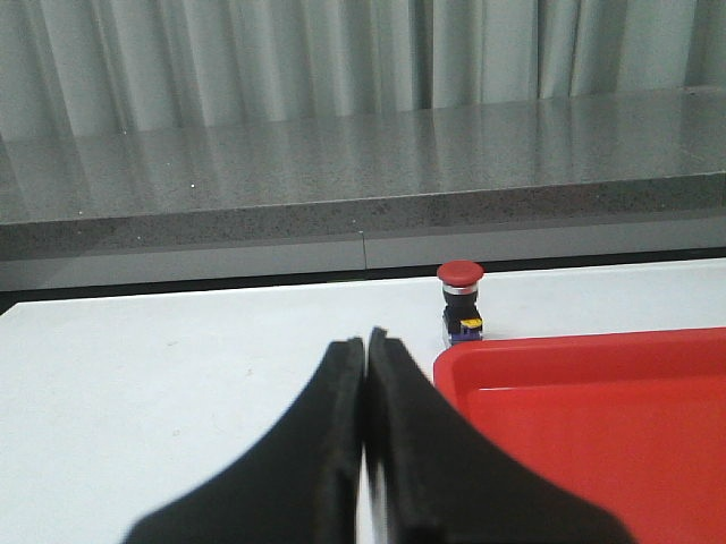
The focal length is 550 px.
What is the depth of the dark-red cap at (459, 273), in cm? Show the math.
Physical size ≈ 3.7 cm
Edges: (437, 273), (483, 273)
Size in pixels = 483 − 437 = 46 px
Distance = focal length × physical size ÷ size in pixels = 550 × 3.7 ÷ 46 = 44.2 cm
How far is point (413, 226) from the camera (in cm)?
60.6
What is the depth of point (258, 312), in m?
0.585
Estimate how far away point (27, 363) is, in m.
0.529
